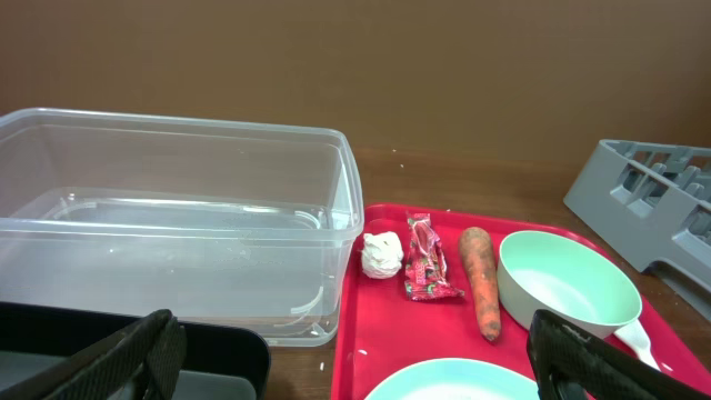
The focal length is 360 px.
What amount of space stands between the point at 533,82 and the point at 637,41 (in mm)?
170

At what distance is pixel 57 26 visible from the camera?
1.588ft

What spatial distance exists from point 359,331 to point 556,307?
7.88 inches

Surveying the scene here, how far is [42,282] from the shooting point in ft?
0.97

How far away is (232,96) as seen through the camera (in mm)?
558

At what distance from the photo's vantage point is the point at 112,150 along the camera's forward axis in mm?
365

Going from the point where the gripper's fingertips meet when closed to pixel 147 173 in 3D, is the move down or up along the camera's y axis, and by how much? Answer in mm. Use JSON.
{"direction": "up", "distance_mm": 63}

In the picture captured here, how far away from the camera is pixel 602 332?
0.932 ft

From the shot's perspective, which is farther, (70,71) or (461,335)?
(70,71)

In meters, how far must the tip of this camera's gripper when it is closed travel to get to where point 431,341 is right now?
0.23

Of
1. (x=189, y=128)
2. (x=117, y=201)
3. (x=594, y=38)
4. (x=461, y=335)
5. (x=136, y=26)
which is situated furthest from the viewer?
(x=594, y=38)

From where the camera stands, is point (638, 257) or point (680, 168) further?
point (680, 168)

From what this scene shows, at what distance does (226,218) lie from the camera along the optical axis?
0.40m

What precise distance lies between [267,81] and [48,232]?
0.40 metres

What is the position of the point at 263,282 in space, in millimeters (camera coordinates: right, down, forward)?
(-65, 58, 253)

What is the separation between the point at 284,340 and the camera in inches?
10.86

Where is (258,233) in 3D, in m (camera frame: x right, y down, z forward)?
(-0.063, 0.021, 0.230)

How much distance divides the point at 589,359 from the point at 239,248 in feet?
0.66

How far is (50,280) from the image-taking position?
0.30 meters

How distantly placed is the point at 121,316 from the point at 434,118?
0.52 metres

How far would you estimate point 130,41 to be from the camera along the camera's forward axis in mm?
503

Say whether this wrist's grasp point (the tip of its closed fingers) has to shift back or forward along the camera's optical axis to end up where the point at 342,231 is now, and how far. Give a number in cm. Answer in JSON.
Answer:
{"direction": "forward", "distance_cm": 14.5}

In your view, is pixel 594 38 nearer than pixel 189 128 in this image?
No

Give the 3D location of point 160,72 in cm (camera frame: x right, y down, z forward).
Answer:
(-29.0, -19.0, 52.9)

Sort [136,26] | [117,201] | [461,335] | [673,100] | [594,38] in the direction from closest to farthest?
1. [461,335]
2. [117,201]
3. [136,26]
4. [594,38]
5. [673,100]

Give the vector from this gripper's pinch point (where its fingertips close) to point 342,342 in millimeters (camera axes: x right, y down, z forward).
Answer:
(-10, 73, 176)

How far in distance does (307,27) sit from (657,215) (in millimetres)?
501
